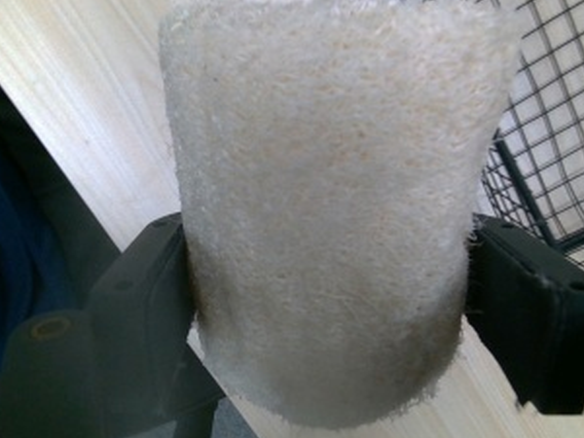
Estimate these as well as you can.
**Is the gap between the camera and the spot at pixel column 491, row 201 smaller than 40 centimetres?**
yes

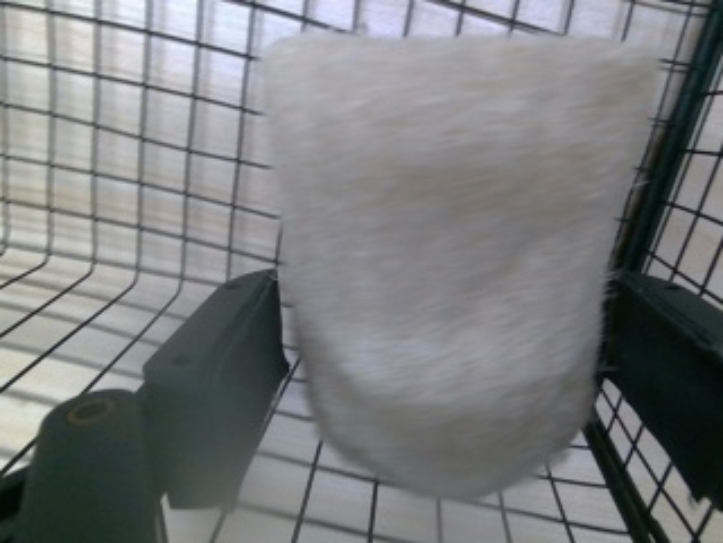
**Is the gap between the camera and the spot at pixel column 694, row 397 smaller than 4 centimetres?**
no

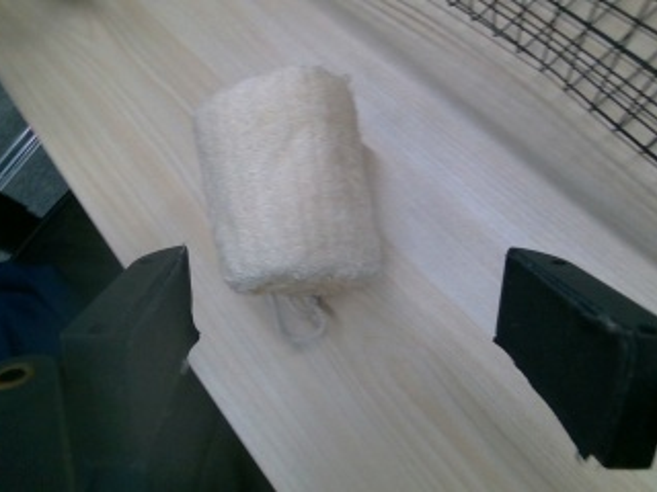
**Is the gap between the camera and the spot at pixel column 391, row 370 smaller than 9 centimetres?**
no

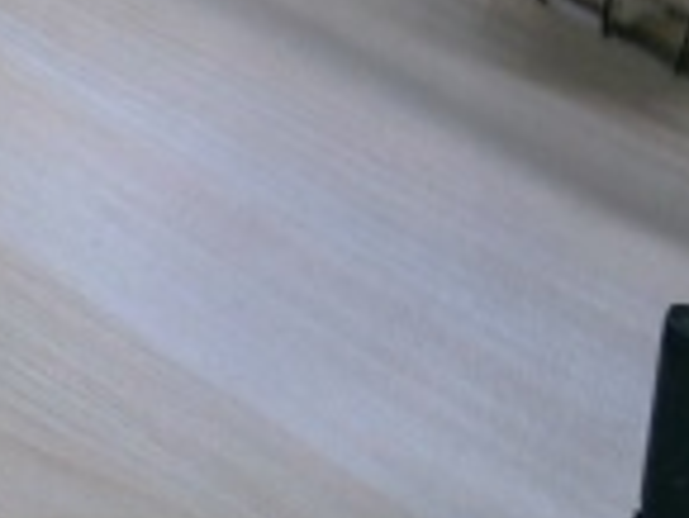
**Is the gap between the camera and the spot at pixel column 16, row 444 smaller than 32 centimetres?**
yes

